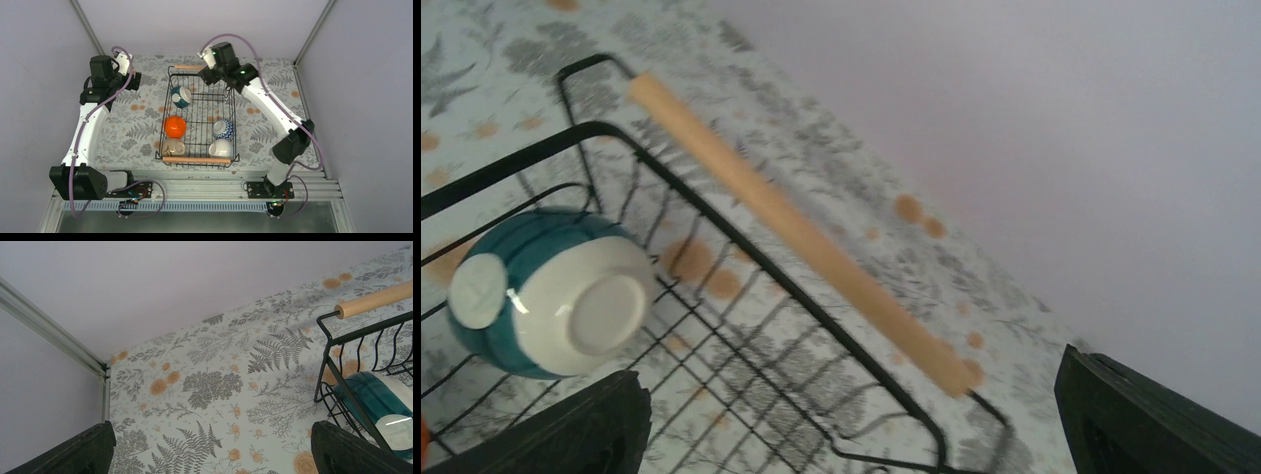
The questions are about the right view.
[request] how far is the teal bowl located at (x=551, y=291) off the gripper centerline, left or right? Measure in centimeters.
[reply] Left 17.0 cm.
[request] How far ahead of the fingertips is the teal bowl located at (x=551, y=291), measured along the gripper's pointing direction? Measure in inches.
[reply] 5.0 in.
